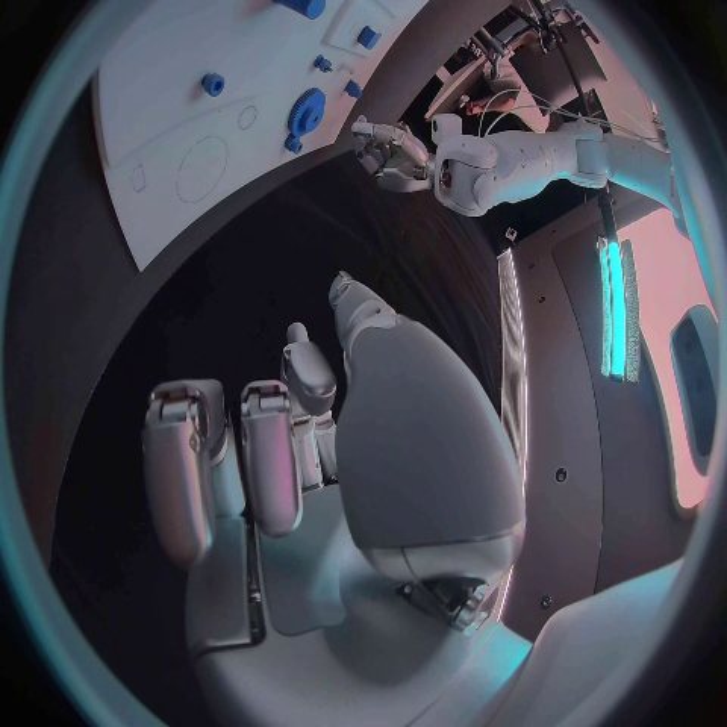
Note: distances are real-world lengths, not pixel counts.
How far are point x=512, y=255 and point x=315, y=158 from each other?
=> around 322.7 cm
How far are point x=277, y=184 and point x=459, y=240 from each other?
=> around 199.9 cm
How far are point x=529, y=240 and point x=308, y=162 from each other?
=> around 336.3 cm
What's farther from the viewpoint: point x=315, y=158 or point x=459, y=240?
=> point x=459, y=240
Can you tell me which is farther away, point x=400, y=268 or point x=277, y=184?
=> point x=400, y=268
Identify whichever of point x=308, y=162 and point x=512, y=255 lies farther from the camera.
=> point x=512, y=255
